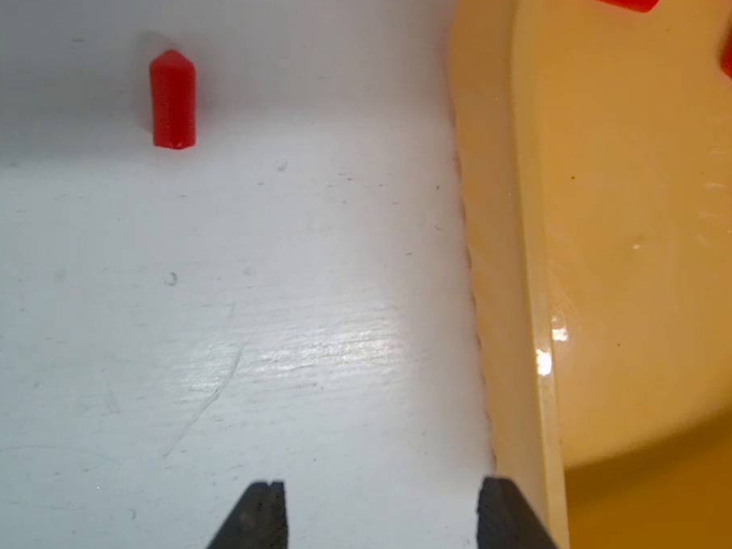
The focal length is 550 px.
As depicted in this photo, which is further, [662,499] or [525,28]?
[662,499]

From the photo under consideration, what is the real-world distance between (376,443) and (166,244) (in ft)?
0.328

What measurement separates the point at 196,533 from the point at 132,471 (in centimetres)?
3.2

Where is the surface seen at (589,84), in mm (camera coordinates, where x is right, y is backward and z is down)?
(77, -179, -62)

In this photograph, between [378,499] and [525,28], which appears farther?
[378,499]

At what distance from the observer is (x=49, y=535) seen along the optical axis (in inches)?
7.36

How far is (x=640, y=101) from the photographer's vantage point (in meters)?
0.186

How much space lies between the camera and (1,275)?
156mm

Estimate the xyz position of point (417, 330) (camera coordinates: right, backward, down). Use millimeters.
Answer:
(18, -196, 17)

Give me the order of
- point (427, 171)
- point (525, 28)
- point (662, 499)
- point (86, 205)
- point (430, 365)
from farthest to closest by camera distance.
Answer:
point (662, 499) > point (430, 365) > point (427, 171) > point (86, 205) > point (525, 28)

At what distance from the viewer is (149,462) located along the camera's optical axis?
0.187m

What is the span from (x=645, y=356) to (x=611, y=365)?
17 millimetres

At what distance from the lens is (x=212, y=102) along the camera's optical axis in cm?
15.4

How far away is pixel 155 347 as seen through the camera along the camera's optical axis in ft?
0.572

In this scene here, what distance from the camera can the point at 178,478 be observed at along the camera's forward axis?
0.192m

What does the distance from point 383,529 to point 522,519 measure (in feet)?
0.483

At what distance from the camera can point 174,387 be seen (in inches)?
7.10

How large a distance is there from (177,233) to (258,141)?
3.5 cm

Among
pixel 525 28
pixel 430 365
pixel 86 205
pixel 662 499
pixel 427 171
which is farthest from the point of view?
pixel 662 499

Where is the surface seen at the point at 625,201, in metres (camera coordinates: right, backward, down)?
(0.097, -0.198, -0.026)

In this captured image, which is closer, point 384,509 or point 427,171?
point 427,171

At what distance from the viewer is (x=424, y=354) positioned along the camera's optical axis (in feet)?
0.657
